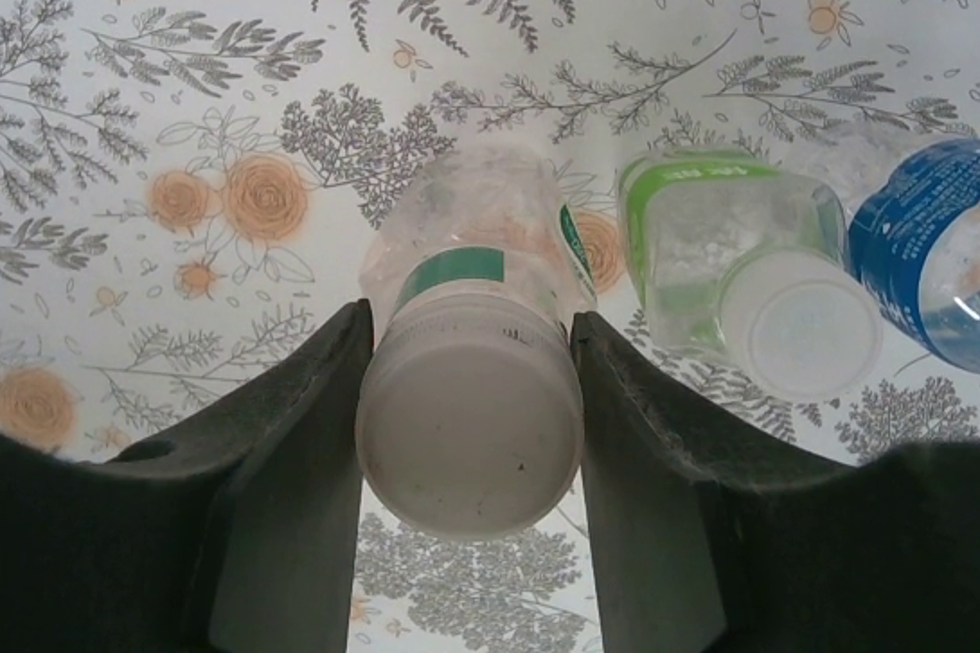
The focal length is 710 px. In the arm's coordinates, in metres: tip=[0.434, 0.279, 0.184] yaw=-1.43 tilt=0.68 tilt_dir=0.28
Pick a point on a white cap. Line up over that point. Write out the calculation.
White cap: at (468, 423)
Spot straight below the gripper: (475, 323)
Error right in the image: about 0.003 m
Error up in the image: about -0.007 m
Image right, in the arm's axes = (cos(yaw), sin(yaw)) = (cos(-1.43), sin(-1.43)) = (0.140, -0.990)
Image up, in the arm's axes = (-sin(yaw), cos(yaw)) = (0.990, 0.140)
Move = error right * image right + error up * image up = 0.003 * (0.140, -0.990) + (-0.007) * (0.990, 0.140) = (-0.007, -0.004) m
Target = tip + move = (0.434, 0.279) + (-0.007, -0.004) = (0.427, 0.275) m
Distance to move = sqrt((-0.007)^2 + (-0.004)^2) = 0.008 m
Lined up before the move (within 0.02 m)? 0.008 < 0.02, so yes
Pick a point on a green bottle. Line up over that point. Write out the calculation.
Green bottle: at (696, 247)
Spot straight below the gripper: (475, 323)
Error right in the image: about 0.057 m
Error up in the image: about 0.003 m
Image right, in the arm's axes = (cos(yaw), sin(yaw)) = (cos(-1.43), sin(-1.43)) = (0.140, -0.990)
Image up, in the arm's axes = (-sin(yaw), cos(yaw)) = (0.990, 0.140)
Move = error right * image right + error up * image up = 0.057 * (0.140, -0.990) + 0.003 * (0.990, 0.140) = (0.011, -0.056) m
Target = tip + move = (0.434, 0.279) + (0.011, -0.056) = (0.445, 0.223) m
Distance to move = sqrt(0.011^2 + (-0.056)^2) = 0.057 m
Lined up before the move (within 0.02 m)? 0.057 >= 0.02, so no
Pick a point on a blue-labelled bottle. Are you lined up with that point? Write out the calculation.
Blue-labelled bottle: at (959, 247)
Spot straight below the gripper: (475, 323)
Error right in the image: about 0.122 m
Error up in the image: about 0.008 m
Image right, in the arm's axes = (cos(yaw), sin(yaw)) = (cos(-1.43), sin(-1.43)) = (0.140, -0.990)
Image up, in the arm's axes = (-sin(yaw), cos(yaw)) = (0.990, 0.140)
Move = error right * image right + error up * image up = 0.122 * (0.140, -0.990) + 0.008 * (0.990, 0.140) = (0.025, -0.120) m
Target = tip + move = (0.434, 0.279) + (0.025, -0.120) = (0.459, 0.159) m
Distance to move = sqrt(0.025^2 + (-0.120)^2) = 0.123 m
Lined up (within 0.02 m)? 0.123 >= 0.02, so no
